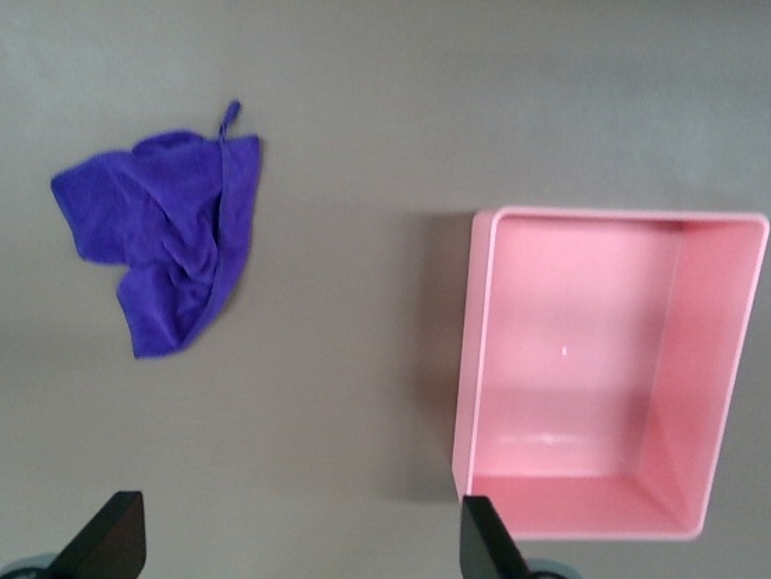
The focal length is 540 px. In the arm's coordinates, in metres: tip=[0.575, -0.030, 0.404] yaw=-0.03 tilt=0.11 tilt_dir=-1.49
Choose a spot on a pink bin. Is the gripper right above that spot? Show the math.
Pink bin: at (466, 377)
Spot straight below the gripper: (324, 277)
Offset right in the image ≈ 0.145 m
Offset up in the image ≈ -0.102 m
Image right, in the arm's axes = (cos(yaw), sin(yaw)) = (cos(-0.03), sin(-0.03)) = (1.000, -0.030)
Image up, in the arm's axes = (-sin(yaw), cos(yaw)) = (0.030, 1.000)
Move = offset right × image right + offset up × image up = 0.145 × (1.000, -0.030) + (-0.102) × (0.030, 1.000) = (0.142, -0.106) m
Target = tip + move = (0.575, -0.030) + (0.142, -0.106) = (0.717, -0.136) m
Distance to move = √(0.142² + (-0.106)²) = 0.177 m
Lined up (within 0.02 m)? 0.177 ≥ 0.02, so no
